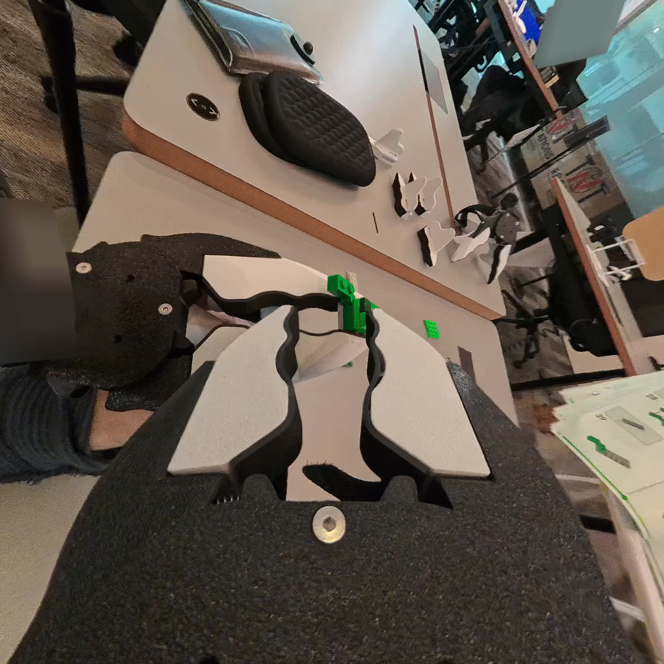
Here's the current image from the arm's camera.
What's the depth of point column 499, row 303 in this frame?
0.662 metres
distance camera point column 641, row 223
1.402 metres
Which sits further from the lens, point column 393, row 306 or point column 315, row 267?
point column 393, row 306
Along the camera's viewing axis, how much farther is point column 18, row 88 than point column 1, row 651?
0.662 metres
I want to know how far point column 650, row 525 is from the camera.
0.294 metres
